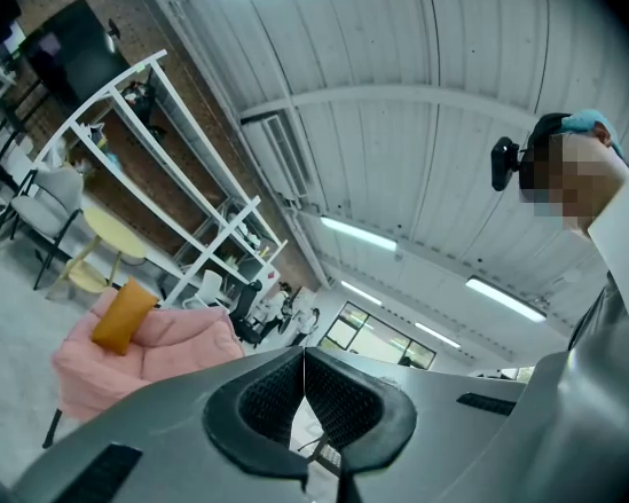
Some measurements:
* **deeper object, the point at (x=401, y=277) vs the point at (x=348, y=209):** The point at (x=401, y=277).
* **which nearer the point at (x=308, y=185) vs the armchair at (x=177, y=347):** The armchair at (x=177, y=347).
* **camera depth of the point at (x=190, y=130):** 1.34 meters.
